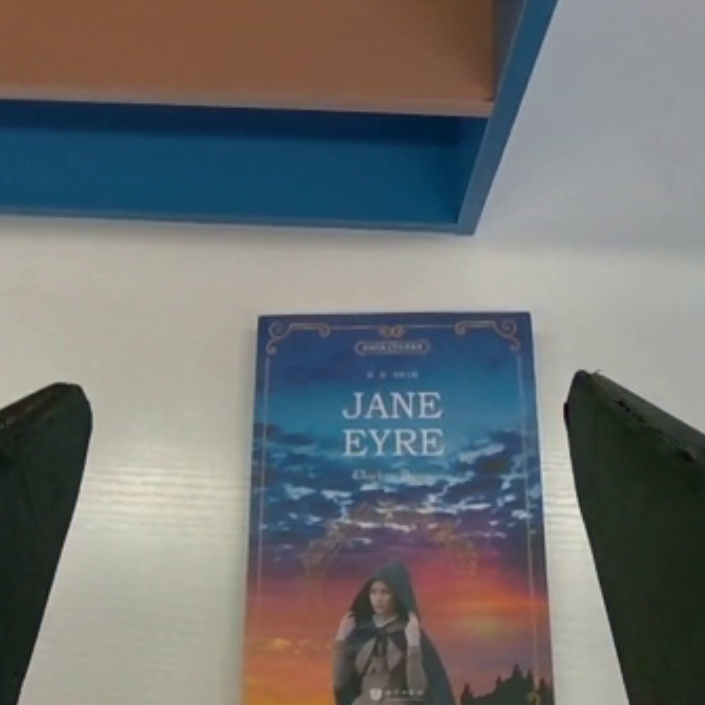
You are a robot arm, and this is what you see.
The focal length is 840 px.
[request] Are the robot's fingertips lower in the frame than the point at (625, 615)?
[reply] no
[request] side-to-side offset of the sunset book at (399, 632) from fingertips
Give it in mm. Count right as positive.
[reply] 27
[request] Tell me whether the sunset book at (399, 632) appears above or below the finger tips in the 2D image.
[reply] below
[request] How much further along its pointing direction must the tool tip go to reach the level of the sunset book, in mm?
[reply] 46
